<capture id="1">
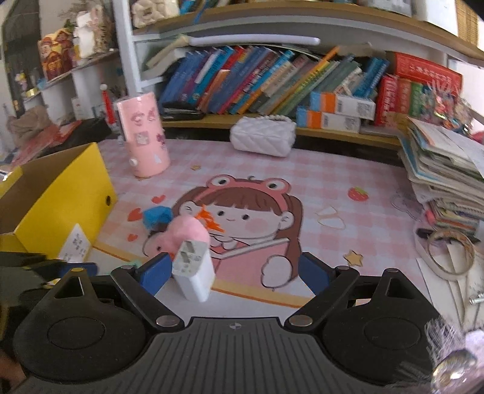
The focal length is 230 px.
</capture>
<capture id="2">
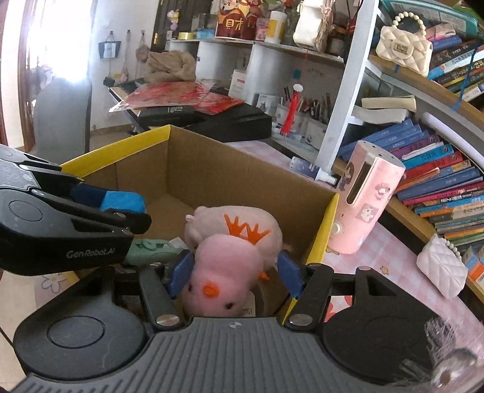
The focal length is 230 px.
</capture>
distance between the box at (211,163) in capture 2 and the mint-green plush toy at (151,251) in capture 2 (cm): 13.6
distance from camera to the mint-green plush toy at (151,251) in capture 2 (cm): 19.4
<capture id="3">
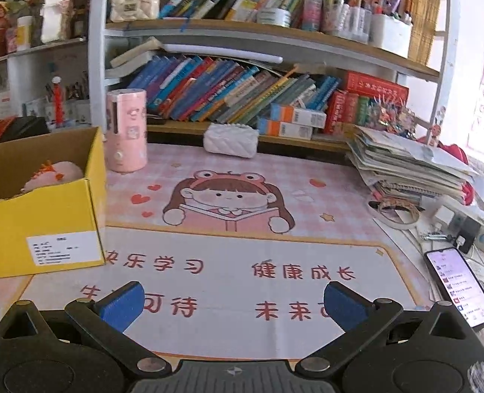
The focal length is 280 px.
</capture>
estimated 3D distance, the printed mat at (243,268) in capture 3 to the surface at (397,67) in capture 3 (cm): 73.7
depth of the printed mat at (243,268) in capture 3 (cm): 32.8
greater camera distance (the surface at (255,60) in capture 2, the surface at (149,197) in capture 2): surface at (255,60) in capture 2
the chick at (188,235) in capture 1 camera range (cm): 22.8
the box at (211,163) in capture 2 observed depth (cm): 28.1
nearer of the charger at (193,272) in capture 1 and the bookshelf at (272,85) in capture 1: charger
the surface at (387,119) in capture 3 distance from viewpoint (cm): 67.3
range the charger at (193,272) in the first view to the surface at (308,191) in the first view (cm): 23.4
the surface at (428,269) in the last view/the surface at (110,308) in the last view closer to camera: surface at (110,308) in the last view
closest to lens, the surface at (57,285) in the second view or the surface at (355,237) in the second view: surface at (57,285) in the second view
